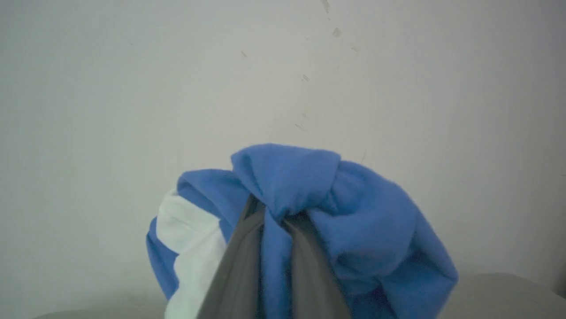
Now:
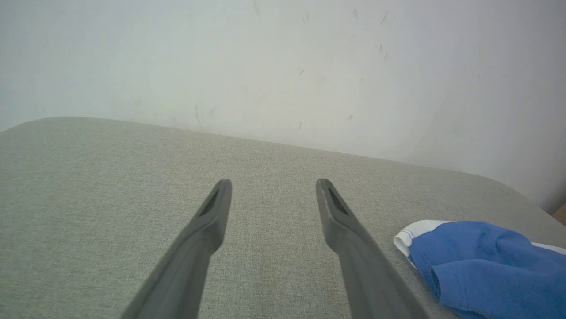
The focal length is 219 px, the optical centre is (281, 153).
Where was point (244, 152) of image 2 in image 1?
out of view
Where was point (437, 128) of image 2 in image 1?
[475, 246]
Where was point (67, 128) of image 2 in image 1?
out of view
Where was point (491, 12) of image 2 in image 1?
[496, 136]
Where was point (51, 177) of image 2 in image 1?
out of view
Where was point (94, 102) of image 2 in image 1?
[107, 274]
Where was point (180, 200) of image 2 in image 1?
out of view
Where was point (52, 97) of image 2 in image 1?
[64, 273]
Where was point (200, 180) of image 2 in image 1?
out of view
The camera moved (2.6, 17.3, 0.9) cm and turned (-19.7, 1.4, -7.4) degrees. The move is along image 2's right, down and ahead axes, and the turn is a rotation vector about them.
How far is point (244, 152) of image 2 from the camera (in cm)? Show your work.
Match in image 1: out of view, so can't triangulate
Estimated depth ≈ 35.8 cm
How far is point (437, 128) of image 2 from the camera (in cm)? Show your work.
Match in image 1: (475, 246)
Lens distortion: too large to triangulate
Estimated depth ≈ 60.5 cm
